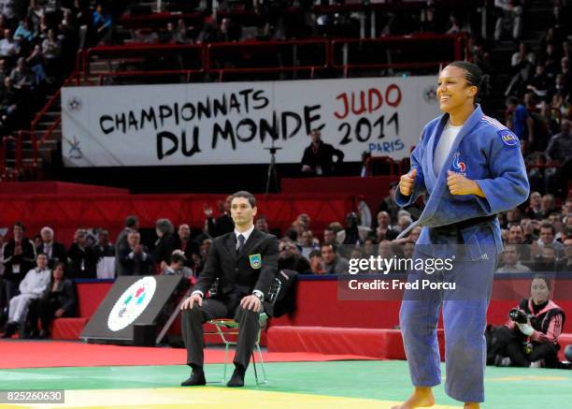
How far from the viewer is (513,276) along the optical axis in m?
22.1

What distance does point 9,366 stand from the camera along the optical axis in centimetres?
1986

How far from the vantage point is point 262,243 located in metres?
16.8

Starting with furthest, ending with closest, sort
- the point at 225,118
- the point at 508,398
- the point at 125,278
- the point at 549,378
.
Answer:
the point at 225,118 → the point at 125,278 → the point at 549,378 → the point at 508,398

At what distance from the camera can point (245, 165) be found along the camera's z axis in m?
40.7

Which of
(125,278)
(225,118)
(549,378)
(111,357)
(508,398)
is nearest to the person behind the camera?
(508,398)

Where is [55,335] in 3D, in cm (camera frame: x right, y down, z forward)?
(-358, 204, 3050)

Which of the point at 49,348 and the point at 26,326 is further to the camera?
the point at 26,326

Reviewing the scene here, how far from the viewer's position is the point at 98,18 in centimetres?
4708

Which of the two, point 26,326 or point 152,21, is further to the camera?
point 152,21

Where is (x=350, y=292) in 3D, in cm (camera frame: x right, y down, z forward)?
(35, 47, 1060)

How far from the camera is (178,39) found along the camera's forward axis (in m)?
43.0

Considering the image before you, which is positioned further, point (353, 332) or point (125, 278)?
point (125, 278)

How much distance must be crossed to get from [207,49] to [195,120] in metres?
1.78

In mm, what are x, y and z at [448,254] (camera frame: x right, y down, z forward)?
(842, 257, 10179)

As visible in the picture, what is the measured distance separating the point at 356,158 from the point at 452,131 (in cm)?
2797

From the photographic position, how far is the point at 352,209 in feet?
111

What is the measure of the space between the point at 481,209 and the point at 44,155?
32.7 meters

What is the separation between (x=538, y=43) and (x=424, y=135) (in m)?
30.8

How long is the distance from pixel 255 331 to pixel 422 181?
5.78m

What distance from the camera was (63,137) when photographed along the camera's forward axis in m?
40.9

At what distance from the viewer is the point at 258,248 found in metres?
16.7

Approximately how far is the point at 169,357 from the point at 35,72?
77.7 ft
